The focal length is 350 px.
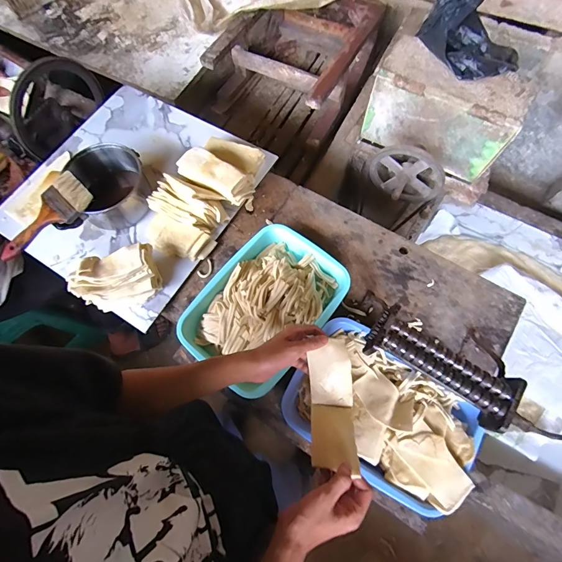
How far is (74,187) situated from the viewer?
2.199ft

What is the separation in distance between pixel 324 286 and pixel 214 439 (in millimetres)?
345

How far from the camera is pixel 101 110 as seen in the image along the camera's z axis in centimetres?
88.9

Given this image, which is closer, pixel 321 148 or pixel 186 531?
pixel 186 531

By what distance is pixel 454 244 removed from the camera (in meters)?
1.59

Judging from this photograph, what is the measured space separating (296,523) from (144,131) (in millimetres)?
875

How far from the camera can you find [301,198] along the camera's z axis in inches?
30.96

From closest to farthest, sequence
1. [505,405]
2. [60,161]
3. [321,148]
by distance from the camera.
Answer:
1. [505,405]
2. [60,161]
3. [321,148]

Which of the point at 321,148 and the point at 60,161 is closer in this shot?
the point at 60,161

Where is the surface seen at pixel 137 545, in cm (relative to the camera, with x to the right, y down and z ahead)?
(-12.4, 22.9, 30.0)

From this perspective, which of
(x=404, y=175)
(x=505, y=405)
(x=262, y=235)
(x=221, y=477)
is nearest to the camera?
(x=505, y=405)

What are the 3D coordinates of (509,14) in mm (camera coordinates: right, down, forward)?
(839, -978, 1273)

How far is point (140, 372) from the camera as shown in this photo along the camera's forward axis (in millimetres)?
462

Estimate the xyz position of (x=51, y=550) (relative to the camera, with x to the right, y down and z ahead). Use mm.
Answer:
(-146, 171, 220)

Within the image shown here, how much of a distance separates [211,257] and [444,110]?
0.66 meters

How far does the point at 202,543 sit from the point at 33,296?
94.7 cm

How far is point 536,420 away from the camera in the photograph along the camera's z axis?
1336mm

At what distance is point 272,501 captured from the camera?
545 mm

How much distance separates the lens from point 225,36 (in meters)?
1.18

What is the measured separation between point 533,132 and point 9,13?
7.091ft

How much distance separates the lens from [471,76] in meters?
0.77

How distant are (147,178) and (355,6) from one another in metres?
1.01

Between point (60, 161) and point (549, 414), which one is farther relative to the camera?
point (549, 414)
